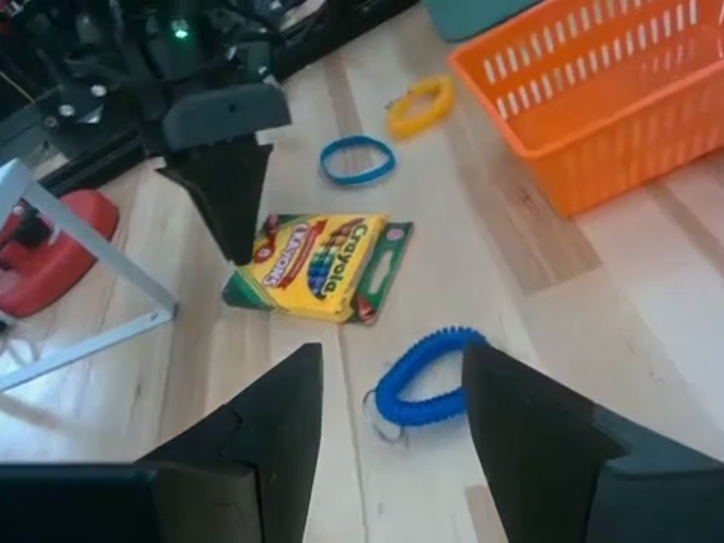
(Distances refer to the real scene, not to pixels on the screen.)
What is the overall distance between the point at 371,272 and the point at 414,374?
0.07m

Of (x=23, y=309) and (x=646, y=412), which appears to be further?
(x=23, y=309)

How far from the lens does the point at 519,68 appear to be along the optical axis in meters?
0.28

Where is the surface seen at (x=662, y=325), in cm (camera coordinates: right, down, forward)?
(11.9, 2.1, 19.4)

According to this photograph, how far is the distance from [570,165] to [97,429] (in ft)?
1.03

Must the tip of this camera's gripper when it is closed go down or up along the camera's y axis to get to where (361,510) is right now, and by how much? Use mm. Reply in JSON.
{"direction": "down", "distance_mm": 80}

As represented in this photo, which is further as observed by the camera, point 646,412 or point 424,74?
point 424,74

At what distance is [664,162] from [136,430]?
31.8cm

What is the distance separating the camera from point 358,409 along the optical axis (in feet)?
0.76

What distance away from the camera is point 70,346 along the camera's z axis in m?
0.38

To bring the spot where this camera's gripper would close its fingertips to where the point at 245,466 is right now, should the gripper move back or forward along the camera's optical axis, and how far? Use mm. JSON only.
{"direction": "back", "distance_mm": 54}

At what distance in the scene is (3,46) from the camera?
3.41 meters

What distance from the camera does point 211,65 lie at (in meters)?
0.27

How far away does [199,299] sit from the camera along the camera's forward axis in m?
0.34

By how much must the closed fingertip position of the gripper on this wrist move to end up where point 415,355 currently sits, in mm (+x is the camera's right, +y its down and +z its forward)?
(16, 19, 116)

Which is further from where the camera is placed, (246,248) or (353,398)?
(246,248)

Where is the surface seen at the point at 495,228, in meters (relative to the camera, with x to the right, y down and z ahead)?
(0.071, -0.023, 0.263)

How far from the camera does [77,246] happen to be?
1.443ft

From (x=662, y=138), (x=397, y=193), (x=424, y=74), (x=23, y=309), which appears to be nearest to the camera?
(x=662, y=138)

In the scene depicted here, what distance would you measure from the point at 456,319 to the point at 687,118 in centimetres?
12.9

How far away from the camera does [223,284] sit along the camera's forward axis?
34.1cm

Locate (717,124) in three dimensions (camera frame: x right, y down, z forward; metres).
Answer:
(0.153, -0.063, 0.212)

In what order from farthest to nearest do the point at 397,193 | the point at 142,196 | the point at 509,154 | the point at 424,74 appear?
the point at 142,196, the point at 424,74, the point at 397,193, the point at 509,154

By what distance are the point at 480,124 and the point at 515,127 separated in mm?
29

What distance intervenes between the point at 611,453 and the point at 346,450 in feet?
0.58

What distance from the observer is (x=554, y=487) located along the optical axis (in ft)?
0.22

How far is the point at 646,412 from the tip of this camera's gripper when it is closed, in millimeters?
122
